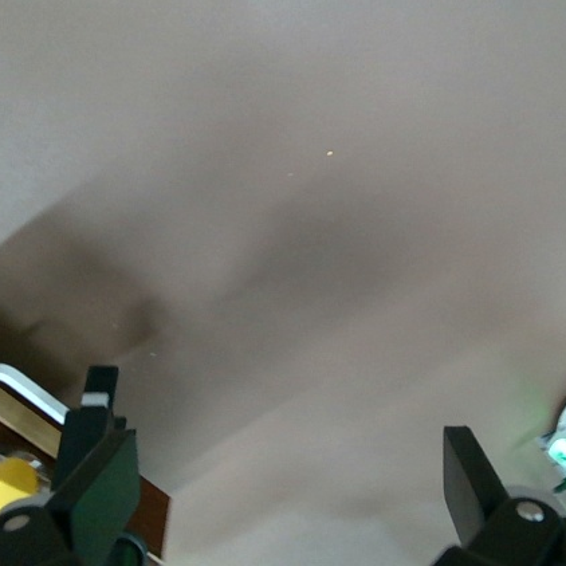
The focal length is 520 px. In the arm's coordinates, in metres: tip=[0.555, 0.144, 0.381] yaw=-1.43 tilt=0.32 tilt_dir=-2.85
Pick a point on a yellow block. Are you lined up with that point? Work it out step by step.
Yellow block: pixel (10, 479)
Spot straight below the gripper: (289, 143)
Gap right in the image ≈ -0.260 m
Gap up in the image ≈ -0.258 m
Image right, in the arm's axes = (cos(yaw), sin(yaw)) = (cos(-1.43), sin(-1.43)) = (0.140, -0.990)
Image up, in the arm's axes = (-sin(yaw), cos(yaw)) = (0.990, 0.140)
Move = gap right * image right + gap up * image up = -0.260 * (0.140, -0.990) + (-0.258) * (0.990, 0.140) = (-0.292, 0.221) m
New position = tip + move = (0.555, 0.144) + (-0.292, 0.221) = (0.263, 0.365) m
Length of the move = sqrt((-0.292)^2 + 0.221^2) = 0.366 m
Lined up (within 0.02 m)? 0.366 >= 0.02, so no
